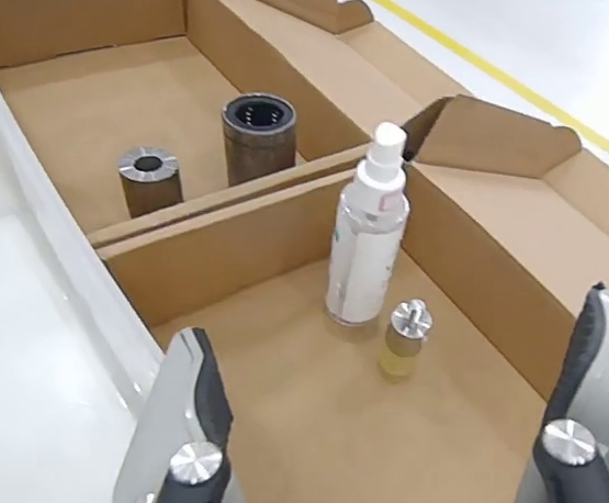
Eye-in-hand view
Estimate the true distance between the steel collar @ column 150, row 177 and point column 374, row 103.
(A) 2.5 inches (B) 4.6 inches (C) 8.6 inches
(C) 8.6 inches
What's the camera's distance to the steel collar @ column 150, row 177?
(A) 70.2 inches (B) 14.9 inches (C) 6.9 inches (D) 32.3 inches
(B) 14.9 inches
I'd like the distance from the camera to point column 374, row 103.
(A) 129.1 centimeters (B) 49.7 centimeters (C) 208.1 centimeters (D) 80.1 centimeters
(B) 49.7 centimeters
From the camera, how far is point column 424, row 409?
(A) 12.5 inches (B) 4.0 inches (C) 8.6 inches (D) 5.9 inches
(A) 12.5 inches
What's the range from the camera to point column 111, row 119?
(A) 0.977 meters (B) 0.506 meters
(B) 0.506 meters
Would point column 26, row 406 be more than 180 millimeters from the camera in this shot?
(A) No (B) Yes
(B) Yes
